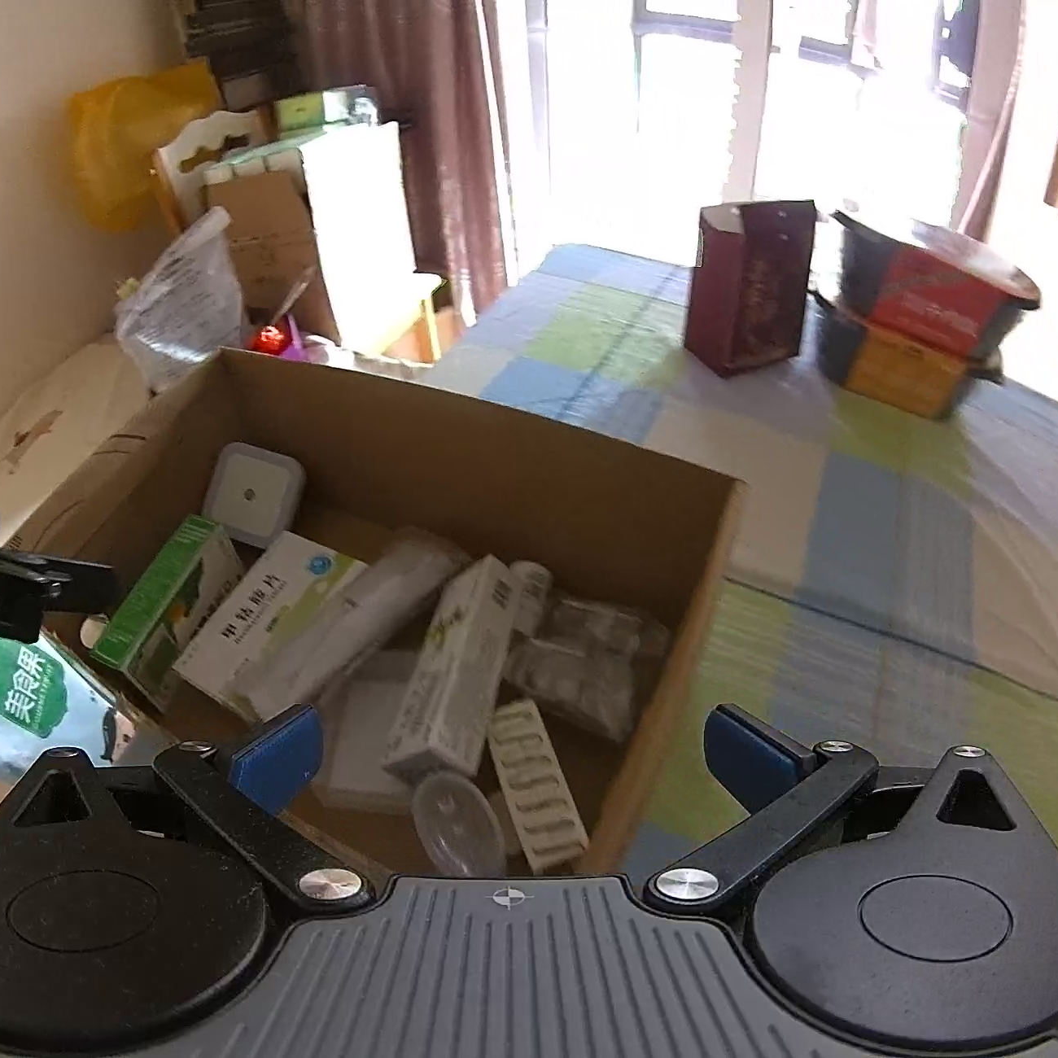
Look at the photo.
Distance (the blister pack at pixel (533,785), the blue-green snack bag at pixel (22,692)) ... 19 inches.
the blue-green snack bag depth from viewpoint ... 16 inches.
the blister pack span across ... 1 inch.
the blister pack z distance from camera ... 10 inches.
